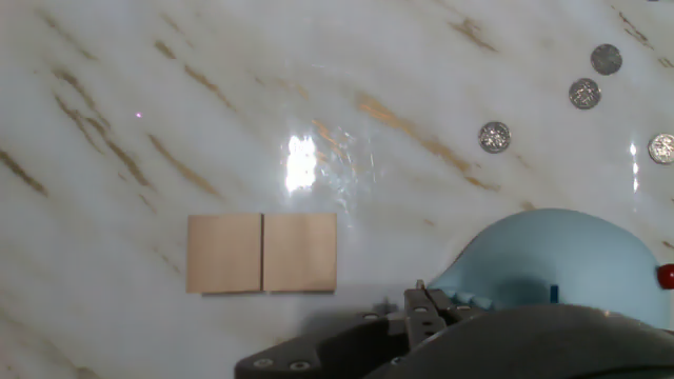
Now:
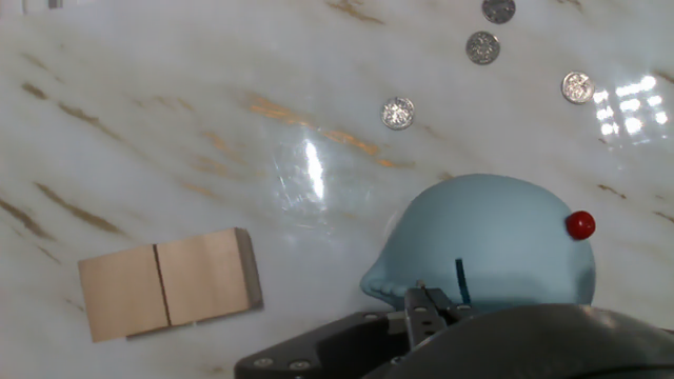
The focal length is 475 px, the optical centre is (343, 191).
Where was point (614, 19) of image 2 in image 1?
out of view
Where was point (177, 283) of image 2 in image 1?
[275, 253]
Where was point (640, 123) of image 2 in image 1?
out of view
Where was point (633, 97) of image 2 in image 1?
out of view
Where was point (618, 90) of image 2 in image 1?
out of view
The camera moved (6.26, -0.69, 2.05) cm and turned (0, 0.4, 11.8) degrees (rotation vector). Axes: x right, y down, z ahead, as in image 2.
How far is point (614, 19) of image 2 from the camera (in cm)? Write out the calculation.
In image 1: out of view, so can't triangulate
Estimated depth ≈ 36.1 cm
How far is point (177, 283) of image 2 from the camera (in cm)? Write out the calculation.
In image 1: (275, 253)
Lens distortion: small
Corrected for the turn = (275, 253) rotated by (0, -0.4, -11.8) degrees = (286, 266)
Parallax in x = 286 − 177 = 109 px
Pixels from centre = 286 − 343 = -57 px
Depth = (focal length × move right − pixels from centre × move ahead) / parallax = (475 × 6.26 − (-57) × 2.05) / 109 = (2973.5 − (-116.85)) / 109 = 3090.35 / 109 = 28.4 cm
